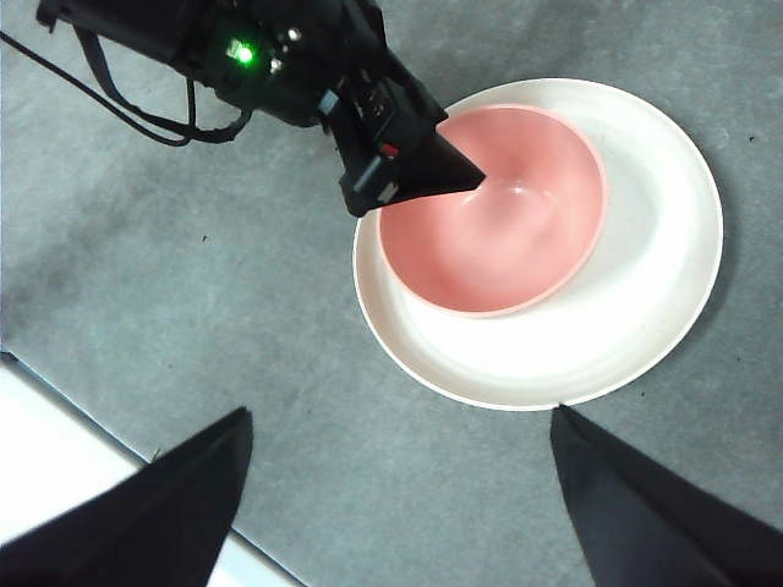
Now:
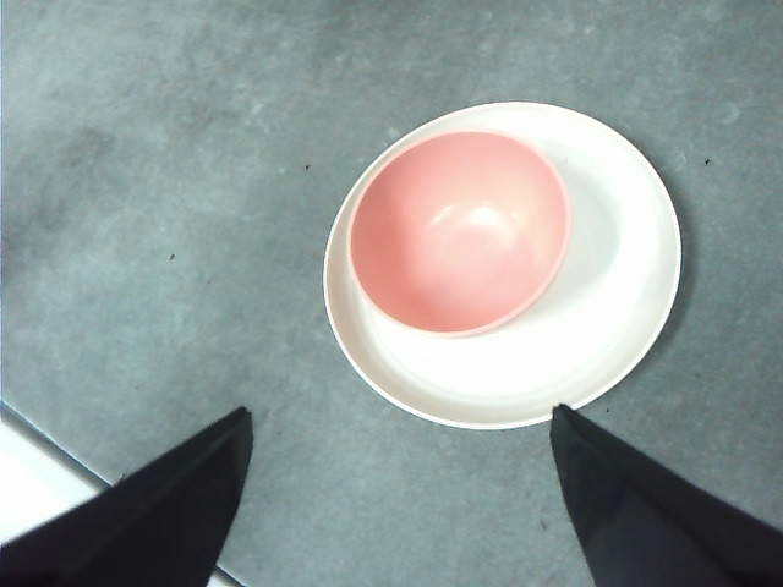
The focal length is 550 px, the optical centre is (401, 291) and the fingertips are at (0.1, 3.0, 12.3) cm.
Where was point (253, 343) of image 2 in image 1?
[284, 323]
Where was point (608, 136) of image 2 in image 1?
[648, 112]
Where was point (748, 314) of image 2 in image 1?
out of view
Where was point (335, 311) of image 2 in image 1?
[365, 291]
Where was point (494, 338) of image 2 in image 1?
[526, 318]
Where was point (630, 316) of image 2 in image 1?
[668, 297]
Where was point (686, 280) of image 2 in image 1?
[728, 261]
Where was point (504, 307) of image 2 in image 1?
[535, 288]
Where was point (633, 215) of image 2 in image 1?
[672, 195]
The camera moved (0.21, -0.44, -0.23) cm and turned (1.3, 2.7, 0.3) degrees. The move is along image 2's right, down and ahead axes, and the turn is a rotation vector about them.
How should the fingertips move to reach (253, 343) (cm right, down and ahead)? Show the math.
Same point in image 1: (284, 323)
Lens distortion: small
Without the rotation = (284, 323) rotated by (-1.3, -2.7, -0.3) degrees = (257, 337)
Parallax in y = 337 - 343 = -6 px, too small to triangulate
Estimated depth ~ 37.0 cm
Right of the camera = (x - centre x) * depth / focal length = (253 - 401) * 37.0 / 550 = -10.0 cm
Down from the camera = (y - centre y) * depth / focal length = (343 - 291) * 37.0 / 550 = 3.5 cm
From the fingertips = (right, down, depth) - fingertips = (-10.0, 3.5, 37.0) - (0.1, 3.0, 12.3) = (-10.1, 0.5, 24.7) cm
Is that point where the fingertips would close? no
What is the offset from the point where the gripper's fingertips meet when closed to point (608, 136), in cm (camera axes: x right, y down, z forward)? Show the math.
Same point in image 1: (648, 112)
Lens distortion: small
Without the rotation = (648, 112) rotated by (-1.3, -2.7, -0.3) degrees = (615, 128)
Parallax in y = 128 - 136 = -8 px, too small to triangulate
Estimated depth ~ 32.2 cm
Right of the camera = (x - centre x) * depth / focal length = (608 - 401) * 32.2 / 550 = 12.1 cm
Down from the camera = (y - centre y) * depth / focal length = (136 - 291) * 32.2 / 550 = -9.1 cm
From the fingertips = (right, down, depth) - fingertips = (12.1, -9.1, 32.2) - (0.1, 3.0, 12.3) = (12.0, -12.1, 19.9) cm
Is that point where the fingertips would close? no
